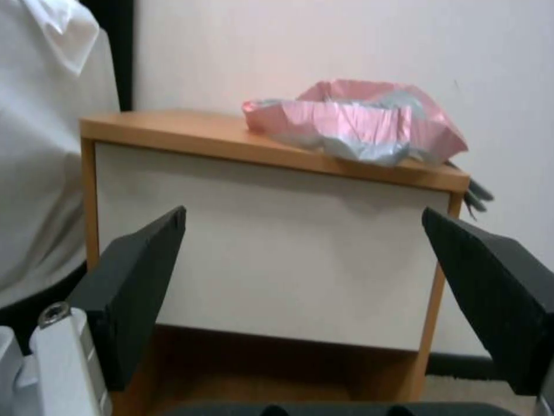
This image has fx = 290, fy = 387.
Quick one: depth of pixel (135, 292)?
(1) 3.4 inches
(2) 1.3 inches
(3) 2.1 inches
(1)

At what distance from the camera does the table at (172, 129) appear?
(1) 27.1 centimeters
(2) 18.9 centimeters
(1)

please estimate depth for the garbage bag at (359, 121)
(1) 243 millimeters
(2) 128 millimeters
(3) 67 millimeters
(1)

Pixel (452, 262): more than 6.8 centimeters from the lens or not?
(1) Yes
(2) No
(1)

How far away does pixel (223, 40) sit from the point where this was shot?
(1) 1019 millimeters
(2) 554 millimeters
(2)

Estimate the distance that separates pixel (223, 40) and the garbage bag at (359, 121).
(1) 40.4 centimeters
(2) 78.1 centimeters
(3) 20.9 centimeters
(1)

